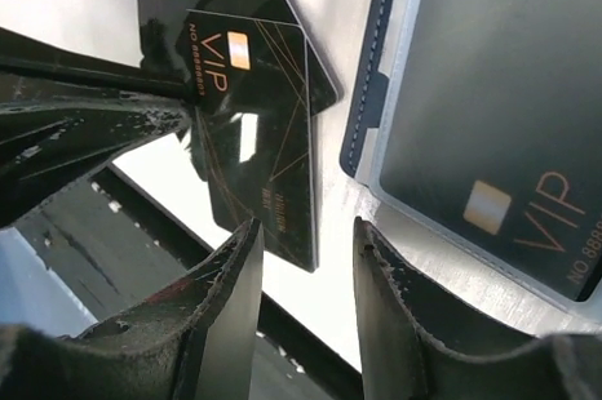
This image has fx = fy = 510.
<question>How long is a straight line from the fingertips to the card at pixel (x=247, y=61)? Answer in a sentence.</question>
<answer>The card at pixel (x=247, y=61) lies roughly 0.056 meters from the fingertips.</answer>
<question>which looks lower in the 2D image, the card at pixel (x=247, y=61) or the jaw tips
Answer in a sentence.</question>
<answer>The jaw tips are lower in the 2D image.</answer>
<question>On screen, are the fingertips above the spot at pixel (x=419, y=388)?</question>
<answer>Yes.</answer>
